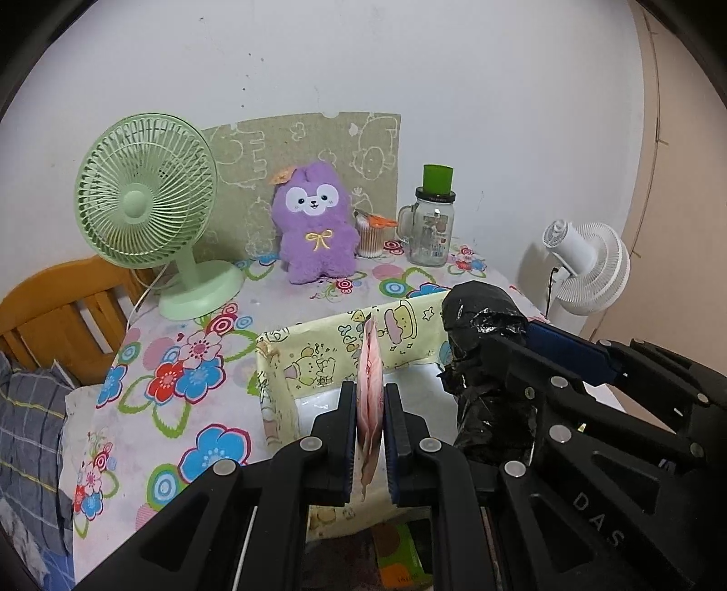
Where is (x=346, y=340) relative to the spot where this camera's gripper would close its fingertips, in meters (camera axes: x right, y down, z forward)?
(-0.018, -0.015, 0.119)

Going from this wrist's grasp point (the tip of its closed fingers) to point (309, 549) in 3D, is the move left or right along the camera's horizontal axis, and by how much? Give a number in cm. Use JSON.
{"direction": "left", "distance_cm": 3.8}

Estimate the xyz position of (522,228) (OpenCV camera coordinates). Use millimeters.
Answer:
(456, -261, 695)

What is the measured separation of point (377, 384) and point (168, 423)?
0.925ft

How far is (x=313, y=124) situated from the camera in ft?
1.40

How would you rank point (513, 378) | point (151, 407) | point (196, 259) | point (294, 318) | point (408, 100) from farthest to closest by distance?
1. point (196, 259)
2. point (408, 100)
3. point (294, 318)
4. point (151, 407)
5. point (513, 378)

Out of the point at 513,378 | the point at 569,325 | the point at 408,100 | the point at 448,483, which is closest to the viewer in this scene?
the point at 448,483

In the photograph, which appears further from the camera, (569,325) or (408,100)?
(569,325)

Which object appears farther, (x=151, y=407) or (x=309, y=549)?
(x=151, y=407)

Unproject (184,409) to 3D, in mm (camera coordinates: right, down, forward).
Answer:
(-212, 106, 263)

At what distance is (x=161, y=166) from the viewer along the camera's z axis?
8.82 inches

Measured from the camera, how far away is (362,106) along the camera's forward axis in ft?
1.39

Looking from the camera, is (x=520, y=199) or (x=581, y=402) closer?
(x=581, y=402)

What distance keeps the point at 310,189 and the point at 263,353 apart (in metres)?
0.34

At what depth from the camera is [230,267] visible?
1.567ft

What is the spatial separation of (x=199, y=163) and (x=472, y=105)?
0.56 metres

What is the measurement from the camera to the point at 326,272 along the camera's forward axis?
46.8 centimetres

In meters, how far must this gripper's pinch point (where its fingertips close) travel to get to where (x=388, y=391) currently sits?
0.02

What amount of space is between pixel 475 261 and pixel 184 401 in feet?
1.84

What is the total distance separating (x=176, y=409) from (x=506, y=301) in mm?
343

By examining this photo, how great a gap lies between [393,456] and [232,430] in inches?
9.45

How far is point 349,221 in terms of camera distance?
18.51 inches

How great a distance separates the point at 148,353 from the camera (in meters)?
0.33

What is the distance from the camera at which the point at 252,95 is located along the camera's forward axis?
13.94 inches

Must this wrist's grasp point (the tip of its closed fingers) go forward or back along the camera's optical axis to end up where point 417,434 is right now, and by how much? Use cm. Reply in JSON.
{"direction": "back", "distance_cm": 4.6}

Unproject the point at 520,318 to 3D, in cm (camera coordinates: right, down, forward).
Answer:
(8.1, 0.0, 13.1)

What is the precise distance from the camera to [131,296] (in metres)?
0.46
